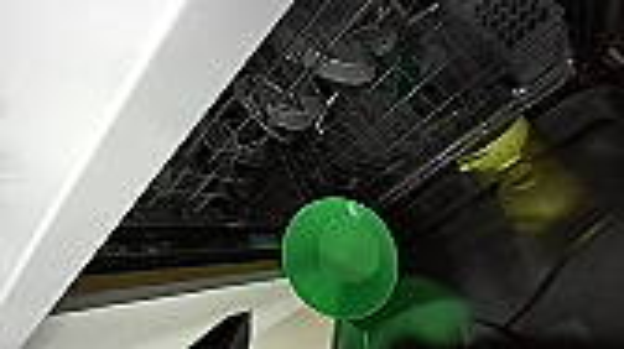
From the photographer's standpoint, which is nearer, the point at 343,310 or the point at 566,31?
the point at 566,31

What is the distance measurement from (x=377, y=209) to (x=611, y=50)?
1.453 feet

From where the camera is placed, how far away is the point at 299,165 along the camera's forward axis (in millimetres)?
813

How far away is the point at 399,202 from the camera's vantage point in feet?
2.23

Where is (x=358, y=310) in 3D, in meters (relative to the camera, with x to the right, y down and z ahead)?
(0.082, 0.236, 0.582)

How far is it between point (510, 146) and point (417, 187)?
178mm

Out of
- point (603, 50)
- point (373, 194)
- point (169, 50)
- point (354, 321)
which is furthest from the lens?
point (373, 194)

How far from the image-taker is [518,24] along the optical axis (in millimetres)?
460

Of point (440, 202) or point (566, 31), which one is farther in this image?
point (440, 202)

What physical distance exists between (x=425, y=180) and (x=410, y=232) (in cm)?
10.7

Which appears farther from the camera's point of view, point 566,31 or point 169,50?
point 566,31

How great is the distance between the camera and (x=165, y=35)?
0.12 m

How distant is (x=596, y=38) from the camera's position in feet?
1.42

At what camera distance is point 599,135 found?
473 millimetres

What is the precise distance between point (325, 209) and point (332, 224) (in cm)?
4.8

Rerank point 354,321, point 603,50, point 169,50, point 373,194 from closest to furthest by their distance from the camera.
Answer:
point 169,50, point 603,50, point 354,321, point 373,194

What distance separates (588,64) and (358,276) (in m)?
0.50

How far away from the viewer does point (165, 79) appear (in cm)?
13.3

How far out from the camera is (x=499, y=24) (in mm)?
478

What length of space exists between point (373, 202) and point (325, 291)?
0.705ft

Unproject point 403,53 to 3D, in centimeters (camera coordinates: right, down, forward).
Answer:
(17.3, -22.8, 63.4)

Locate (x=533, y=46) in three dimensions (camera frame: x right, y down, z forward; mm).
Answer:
(314, -182, 475)

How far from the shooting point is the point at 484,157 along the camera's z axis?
578 millimetres
